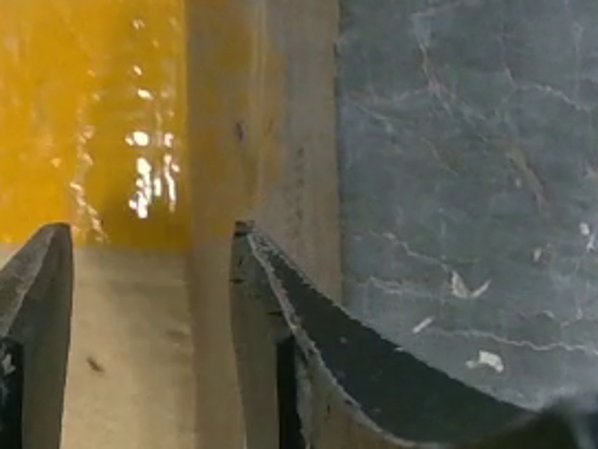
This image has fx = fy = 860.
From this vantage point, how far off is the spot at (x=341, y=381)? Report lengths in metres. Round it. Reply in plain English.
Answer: About 0.09 m.
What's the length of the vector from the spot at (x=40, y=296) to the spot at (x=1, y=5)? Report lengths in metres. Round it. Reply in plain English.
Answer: I'd say 0.07 m.
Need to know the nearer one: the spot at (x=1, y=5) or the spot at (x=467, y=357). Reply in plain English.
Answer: The spot at (x=1, y=5) is nearer.
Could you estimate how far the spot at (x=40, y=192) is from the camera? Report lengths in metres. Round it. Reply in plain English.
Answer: About 0.16 m.
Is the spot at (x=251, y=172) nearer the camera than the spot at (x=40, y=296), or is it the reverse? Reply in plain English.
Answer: The closer one is the spot at (x=40, y=296).
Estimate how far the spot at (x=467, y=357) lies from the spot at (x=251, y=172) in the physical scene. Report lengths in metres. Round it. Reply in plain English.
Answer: 0.14 m
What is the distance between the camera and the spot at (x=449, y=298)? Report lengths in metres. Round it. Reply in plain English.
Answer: I'd estimate 0.29 m.
